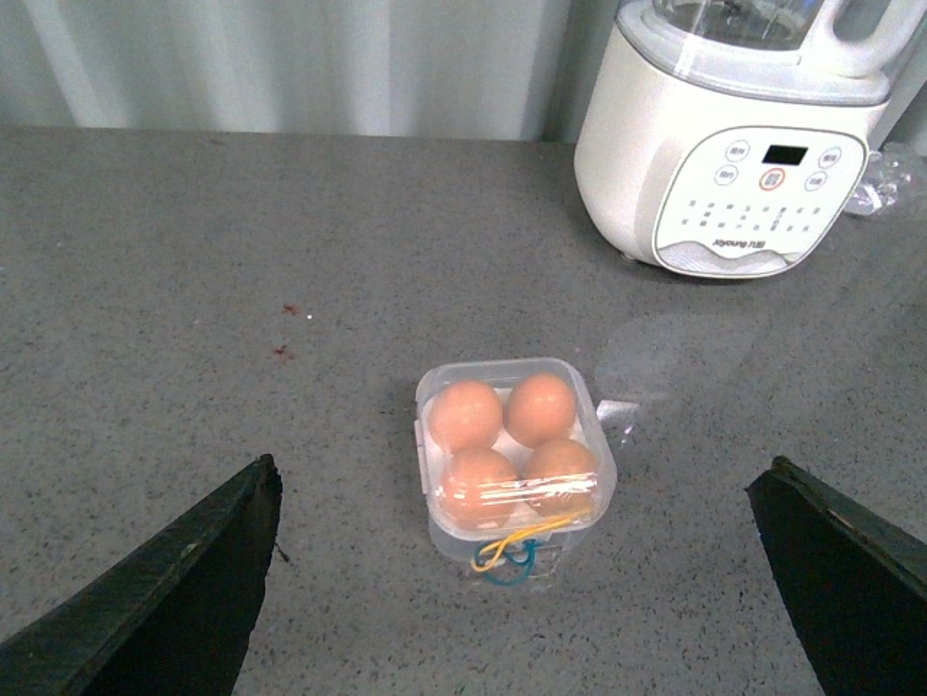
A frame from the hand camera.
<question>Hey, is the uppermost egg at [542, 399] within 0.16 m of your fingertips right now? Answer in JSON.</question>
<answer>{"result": false}</answer>
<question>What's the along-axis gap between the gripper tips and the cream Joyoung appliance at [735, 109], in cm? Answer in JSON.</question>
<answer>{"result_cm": 35.8}</answer>
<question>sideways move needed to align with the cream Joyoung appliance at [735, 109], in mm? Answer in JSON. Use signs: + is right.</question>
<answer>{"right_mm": 183}</answer>
